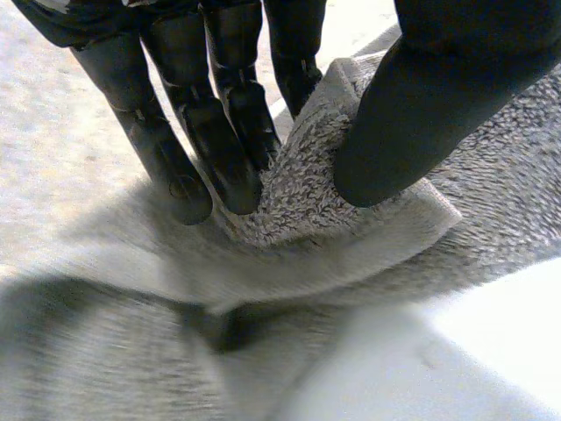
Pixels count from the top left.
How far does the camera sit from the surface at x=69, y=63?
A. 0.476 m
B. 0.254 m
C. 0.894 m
A
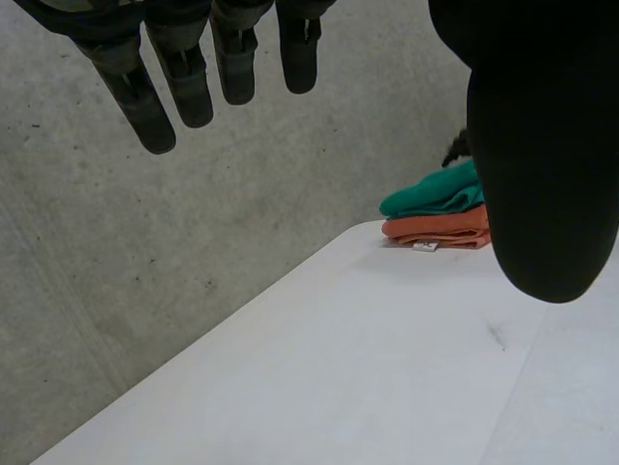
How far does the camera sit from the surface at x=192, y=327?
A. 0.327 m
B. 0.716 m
B
